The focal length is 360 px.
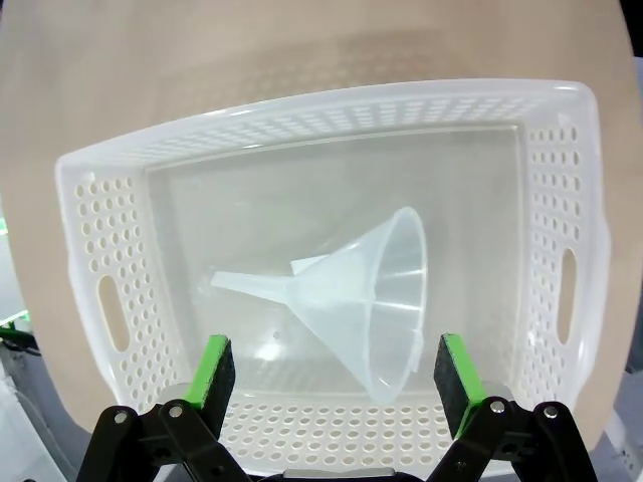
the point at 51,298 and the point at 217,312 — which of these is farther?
the point at 51,298

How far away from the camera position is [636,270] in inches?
8.16

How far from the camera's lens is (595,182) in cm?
13.5

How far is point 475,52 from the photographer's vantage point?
19.5cm

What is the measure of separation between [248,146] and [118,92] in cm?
13.0

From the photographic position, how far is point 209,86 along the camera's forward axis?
22.8cm

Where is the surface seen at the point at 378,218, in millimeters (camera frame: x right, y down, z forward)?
(36, -19, 232)

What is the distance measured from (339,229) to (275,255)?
0.157ft

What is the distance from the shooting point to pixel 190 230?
0.838 feet

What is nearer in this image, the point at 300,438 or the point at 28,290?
the point at 300,438

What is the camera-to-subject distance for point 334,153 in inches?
8.90

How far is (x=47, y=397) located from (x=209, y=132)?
2499 millimetres

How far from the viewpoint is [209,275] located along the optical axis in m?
0.261

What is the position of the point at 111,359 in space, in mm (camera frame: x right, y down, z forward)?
(-140, 74, 205)

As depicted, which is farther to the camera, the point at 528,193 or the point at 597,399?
the point at 597,399

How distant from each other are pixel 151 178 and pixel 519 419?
269 millimetres

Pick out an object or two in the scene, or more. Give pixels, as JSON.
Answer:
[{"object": "clear funnel", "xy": [362, 295]}]

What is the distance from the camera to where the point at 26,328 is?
485 millimetres
